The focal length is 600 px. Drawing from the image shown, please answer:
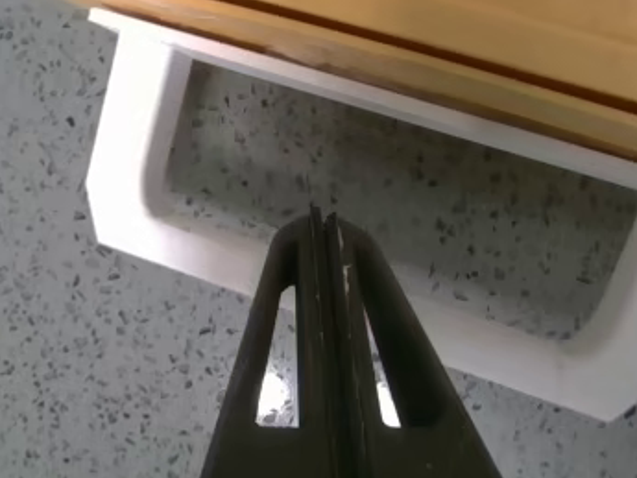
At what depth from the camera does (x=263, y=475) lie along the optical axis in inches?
2.89

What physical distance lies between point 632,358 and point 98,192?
0.13 m

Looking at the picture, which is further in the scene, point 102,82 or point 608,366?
point 102,82

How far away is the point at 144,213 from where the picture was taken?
151 mm

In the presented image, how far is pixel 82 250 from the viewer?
0.20 metres

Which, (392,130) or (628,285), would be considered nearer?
(628,285)

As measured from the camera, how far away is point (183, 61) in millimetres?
153

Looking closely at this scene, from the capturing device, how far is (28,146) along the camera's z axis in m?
0.20

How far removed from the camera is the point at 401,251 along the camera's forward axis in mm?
184

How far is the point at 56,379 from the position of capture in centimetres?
20.5

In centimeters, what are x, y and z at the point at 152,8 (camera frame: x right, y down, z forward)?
(-3.4, -4.7, 12.2)

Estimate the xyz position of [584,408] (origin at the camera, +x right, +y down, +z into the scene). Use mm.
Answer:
(61, 39, 141)

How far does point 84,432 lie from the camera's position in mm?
206

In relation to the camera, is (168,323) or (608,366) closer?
(608,366)

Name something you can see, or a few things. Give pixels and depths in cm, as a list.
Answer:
- handle (486,344): 14.3 cm

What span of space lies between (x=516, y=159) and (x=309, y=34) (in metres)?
0.09

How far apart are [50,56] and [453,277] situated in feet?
0.48

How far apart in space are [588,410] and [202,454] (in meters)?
0.12
